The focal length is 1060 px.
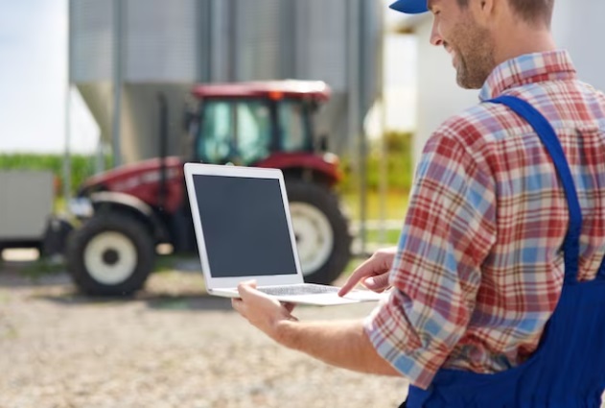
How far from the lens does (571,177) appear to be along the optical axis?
124 centimetres

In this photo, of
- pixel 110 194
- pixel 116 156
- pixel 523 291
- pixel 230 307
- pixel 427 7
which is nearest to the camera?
pixel 523 291

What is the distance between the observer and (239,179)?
5.49ft

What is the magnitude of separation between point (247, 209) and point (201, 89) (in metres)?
8.44

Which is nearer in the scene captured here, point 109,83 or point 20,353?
point 20,353

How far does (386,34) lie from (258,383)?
31.1 ft

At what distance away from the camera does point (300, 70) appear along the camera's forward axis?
1381 cm

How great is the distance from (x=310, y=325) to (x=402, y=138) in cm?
2246

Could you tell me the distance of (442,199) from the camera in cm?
121

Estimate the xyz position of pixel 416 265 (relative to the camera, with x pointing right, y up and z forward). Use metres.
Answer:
(0.13, -0.07, 1.22)

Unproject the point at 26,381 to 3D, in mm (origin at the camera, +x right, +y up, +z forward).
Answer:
(-1407, -904, 5398)

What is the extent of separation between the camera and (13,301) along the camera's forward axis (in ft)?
28.9

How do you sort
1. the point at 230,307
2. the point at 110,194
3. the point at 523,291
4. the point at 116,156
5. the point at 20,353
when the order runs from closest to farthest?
the point at 523,291 → the point at 20,353 → the point at 230,307 → the point at 110,194 → the point at 116,156

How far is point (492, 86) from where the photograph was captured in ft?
4.36

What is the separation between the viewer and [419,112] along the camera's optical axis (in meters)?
14.2

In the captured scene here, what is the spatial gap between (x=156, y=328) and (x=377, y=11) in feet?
25.8

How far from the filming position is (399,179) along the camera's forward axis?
2191 centimetres

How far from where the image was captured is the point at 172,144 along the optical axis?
1141cm

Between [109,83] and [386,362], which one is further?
[109,83]

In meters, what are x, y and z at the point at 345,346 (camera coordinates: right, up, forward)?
(0.05, -0.17, 1.29)

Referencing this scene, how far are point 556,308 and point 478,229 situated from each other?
0.16 m

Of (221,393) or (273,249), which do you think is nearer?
(273,249)

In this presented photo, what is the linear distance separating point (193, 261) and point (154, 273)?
67cm
